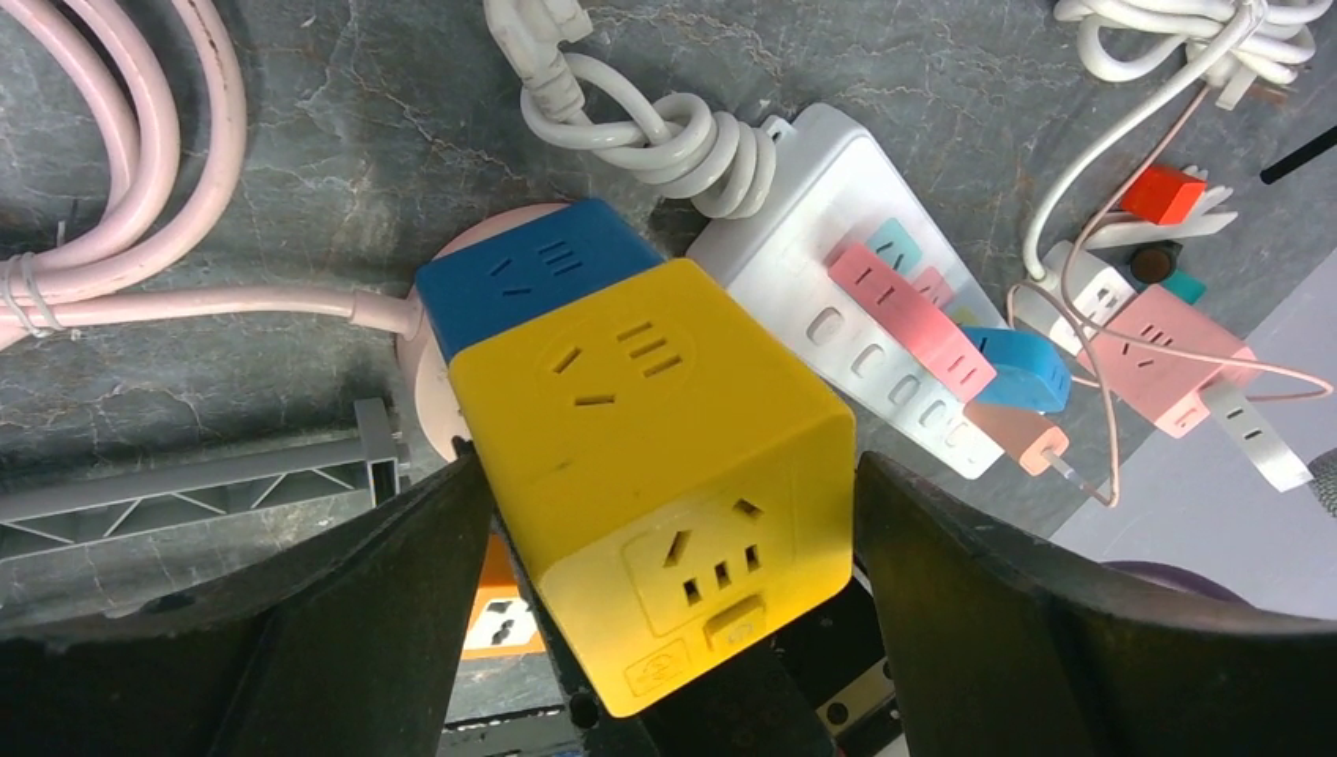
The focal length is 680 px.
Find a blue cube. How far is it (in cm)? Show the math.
Position in the image: (563, 256)
Edge pixels: (428, 317), (626, 225)
Size in the image = √((626 − 428)² + (317 − 225)²) = 218 px
Actual size ≈ 5.8 cm
Depth = focal length × actual size ÷ size in the image = 680 × 5.8 ÷ 218 = 18.1 cm
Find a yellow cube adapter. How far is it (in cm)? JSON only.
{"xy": [666, 434], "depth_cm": 11.6}
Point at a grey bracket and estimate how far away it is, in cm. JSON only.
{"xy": [123, 505], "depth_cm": 20.2}
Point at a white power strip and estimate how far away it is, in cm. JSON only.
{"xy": [842, 201], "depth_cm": 24.2}
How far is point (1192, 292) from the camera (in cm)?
45.6
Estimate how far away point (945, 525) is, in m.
0.099
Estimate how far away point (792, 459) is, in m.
0.115
